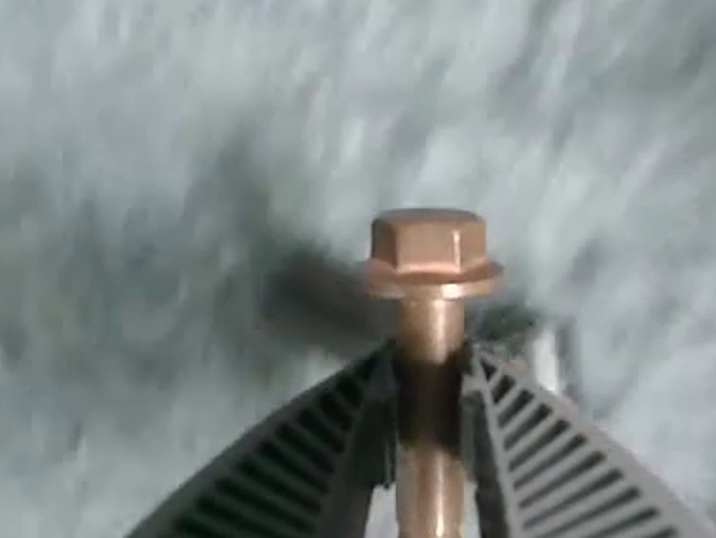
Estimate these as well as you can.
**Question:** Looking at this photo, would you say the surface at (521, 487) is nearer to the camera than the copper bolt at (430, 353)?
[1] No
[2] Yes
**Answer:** 2

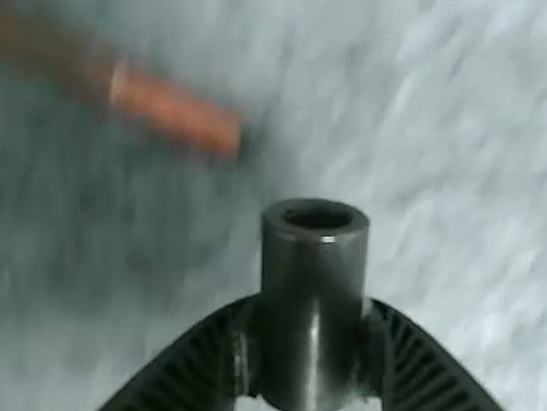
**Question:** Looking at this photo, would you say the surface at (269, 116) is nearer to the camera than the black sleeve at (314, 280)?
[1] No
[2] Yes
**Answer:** 1

